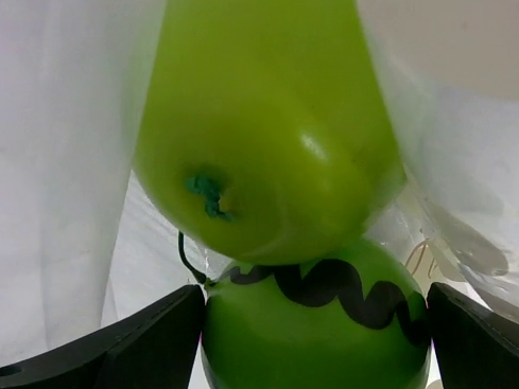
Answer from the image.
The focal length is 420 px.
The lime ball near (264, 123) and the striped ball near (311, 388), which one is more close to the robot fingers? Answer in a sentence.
If you compare the lime ball near (264, 123) and the striped ball near (311, 388), the one nearest the gripper jaws is the striped ball.
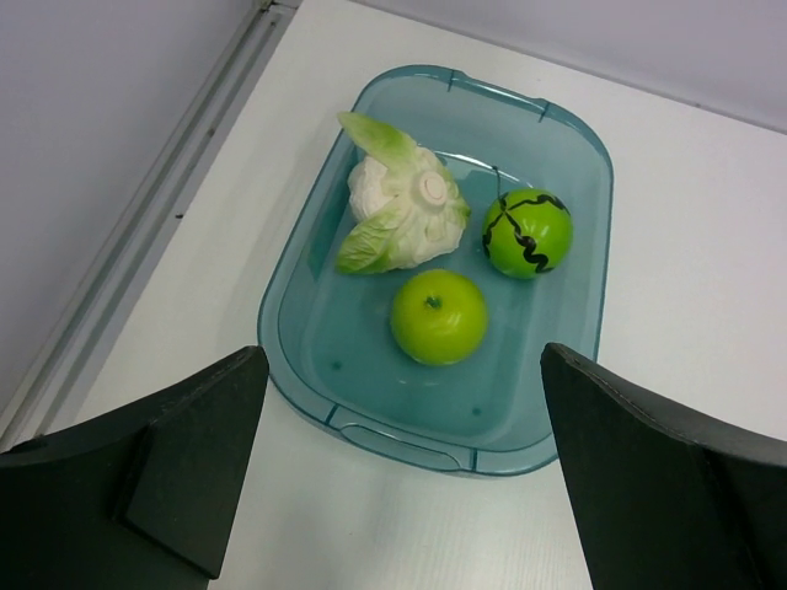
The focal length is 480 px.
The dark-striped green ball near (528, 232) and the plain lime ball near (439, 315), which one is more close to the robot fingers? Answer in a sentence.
If you compare the dark-striped green ball near (528, 232) and the plain lime ball near (439, 315), the one nearest the gripper jaws is the plain lime ball.
